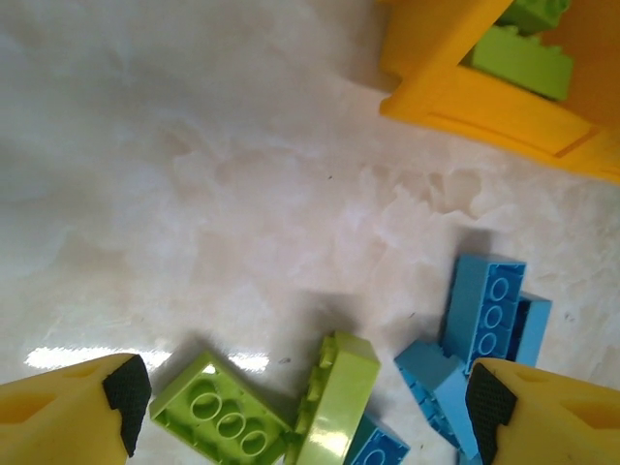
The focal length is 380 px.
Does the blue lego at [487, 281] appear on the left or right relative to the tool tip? Right.
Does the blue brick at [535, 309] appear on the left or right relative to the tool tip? Right.
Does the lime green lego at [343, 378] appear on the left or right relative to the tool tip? Right.
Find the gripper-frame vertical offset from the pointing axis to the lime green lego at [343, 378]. Down by 5.4 cm.
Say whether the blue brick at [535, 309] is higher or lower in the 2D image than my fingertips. Higher.
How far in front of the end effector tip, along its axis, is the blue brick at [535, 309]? 10.2 cm.
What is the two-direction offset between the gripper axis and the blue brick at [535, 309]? Right by 12.7 cm; down by 5.7 cm.
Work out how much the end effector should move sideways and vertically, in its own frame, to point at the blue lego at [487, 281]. Right by 10.0 cm; down by 4.3 cm.
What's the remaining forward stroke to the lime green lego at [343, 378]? 5.0 cm.
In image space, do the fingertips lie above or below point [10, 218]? Below.
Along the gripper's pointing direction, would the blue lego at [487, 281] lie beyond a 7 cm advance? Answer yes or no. Yes.
